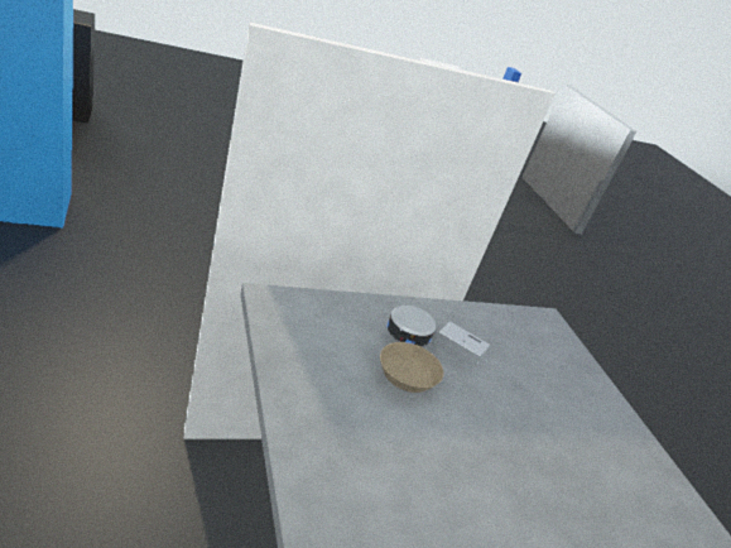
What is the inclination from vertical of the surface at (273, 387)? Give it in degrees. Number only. 90
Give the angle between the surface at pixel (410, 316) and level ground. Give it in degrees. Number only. 0
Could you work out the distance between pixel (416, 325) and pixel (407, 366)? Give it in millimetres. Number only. 90
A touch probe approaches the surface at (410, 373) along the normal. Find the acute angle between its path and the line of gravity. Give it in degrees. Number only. 0
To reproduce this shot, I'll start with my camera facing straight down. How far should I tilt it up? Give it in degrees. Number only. 59
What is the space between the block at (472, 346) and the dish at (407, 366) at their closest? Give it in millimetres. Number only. 63
